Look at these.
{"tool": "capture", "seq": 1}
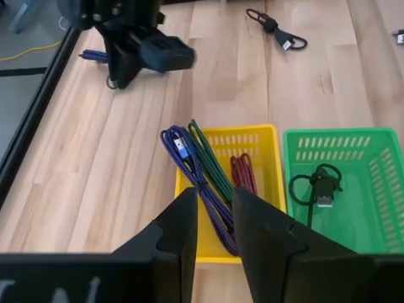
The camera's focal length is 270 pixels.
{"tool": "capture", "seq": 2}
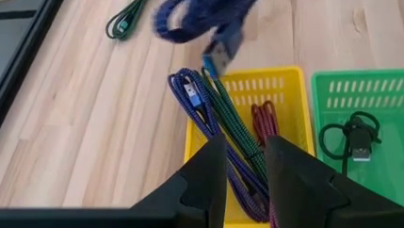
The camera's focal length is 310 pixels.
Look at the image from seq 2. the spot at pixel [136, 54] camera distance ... 433 mm
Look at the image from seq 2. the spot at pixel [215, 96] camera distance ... 292 mm
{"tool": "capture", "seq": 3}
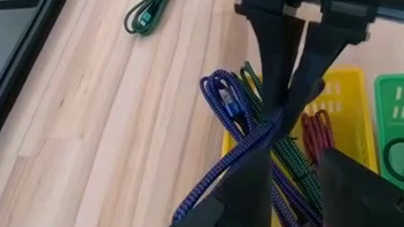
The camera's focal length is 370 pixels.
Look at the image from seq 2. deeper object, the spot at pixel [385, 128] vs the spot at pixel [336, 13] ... the spot at pixel [336, 13]
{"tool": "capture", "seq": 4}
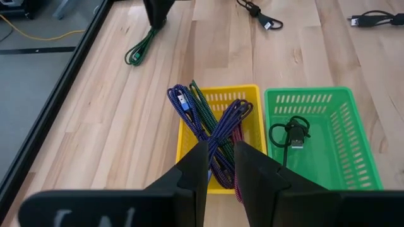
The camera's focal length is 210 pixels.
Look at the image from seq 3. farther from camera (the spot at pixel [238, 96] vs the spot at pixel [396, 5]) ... the spot at pixel [238, 96]
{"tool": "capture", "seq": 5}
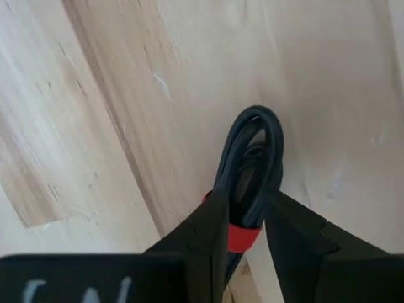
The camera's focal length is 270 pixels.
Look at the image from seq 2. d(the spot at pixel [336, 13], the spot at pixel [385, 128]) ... 171 mm
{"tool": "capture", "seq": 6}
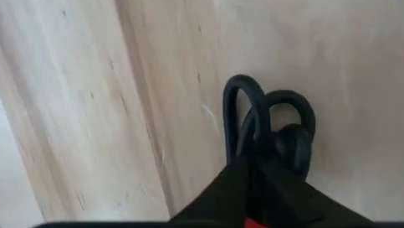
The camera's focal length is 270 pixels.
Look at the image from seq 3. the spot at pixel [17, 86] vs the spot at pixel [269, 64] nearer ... the spot at pixel [269, 64]
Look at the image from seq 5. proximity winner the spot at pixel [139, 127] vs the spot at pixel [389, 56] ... the spot at pixel [389, 56]
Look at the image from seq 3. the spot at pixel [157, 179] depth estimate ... 361 mm
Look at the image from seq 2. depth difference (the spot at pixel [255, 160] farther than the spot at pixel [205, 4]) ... 160 mm
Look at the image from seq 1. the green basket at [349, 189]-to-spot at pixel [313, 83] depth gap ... 87 mm
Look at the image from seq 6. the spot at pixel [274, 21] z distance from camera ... 98 mm
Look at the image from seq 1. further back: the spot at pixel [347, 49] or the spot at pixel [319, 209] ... the spot at pixel [347, 49]
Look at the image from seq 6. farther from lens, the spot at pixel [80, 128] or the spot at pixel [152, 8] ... the spot at pixel [80, 128]
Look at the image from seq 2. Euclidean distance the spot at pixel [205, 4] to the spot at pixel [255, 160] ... 188 mm
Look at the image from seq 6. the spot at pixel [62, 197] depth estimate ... 156 mm
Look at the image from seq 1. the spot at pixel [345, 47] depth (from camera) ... 435 mm
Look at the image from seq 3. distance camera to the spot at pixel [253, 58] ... 398 mm
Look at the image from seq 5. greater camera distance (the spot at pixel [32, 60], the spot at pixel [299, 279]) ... the spot at pixel [32, 60]
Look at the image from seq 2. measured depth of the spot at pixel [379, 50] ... 348 mm
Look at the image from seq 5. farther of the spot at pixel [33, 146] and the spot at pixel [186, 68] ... the spot at pixel [33, 146]
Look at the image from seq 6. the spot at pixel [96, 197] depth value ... 147 mm
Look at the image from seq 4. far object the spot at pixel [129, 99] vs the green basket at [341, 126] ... the spot at pixel [129, 99]
